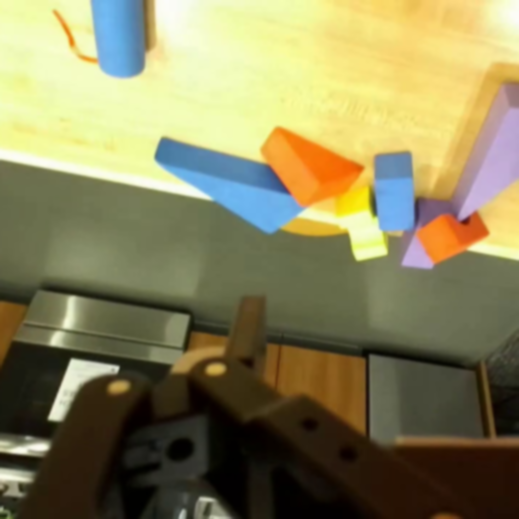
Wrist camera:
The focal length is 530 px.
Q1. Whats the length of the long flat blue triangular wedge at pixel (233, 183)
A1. 14.6 cm.

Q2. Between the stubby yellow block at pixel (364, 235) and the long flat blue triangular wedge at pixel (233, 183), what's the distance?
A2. 14.9 cm.

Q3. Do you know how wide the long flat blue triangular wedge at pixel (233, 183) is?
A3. 5.1 cm.

